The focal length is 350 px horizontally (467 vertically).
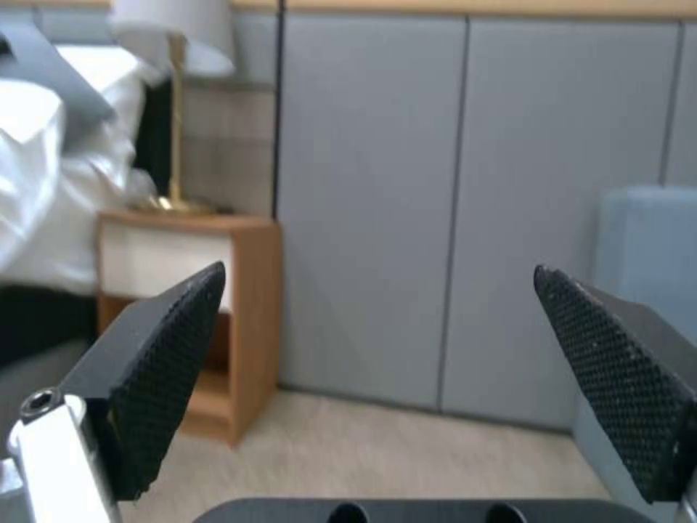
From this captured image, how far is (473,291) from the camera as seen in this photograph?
1091 mm

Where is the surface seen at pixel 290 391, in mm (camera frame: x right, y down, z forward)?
(-201, 333, 1218)

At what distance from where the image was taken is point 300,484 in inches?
31.93

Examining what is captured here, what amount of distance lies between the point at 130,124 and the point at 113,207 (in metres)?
0.199

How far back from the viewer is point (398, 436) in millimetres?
1014

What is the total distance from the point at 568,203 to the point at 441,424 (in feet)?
2.002

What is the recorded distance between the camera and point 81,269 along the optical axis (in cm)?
89.0

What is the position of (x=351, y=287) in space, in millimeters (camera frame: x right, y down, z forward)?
(11, 63, 1180)

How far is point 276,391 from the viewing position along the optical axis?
120.7cm

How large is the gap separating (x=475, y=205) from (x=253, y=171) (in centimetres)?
71.7

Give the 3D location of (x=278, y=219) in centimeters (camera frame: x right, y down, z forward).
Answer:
(-23.8, -11.0, 120.5)

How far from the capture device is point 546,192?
39.46 inches

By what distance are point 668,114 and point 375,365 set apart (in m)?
0.966

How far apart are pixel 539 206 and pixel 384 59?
1.827 feet

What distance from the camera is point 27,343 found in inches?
31.18

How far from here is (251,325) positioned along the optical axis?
102.6 centimetres

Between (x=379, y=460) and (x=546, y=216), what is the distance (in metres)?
0.694

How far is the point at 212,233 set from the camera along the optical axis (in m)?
0.891
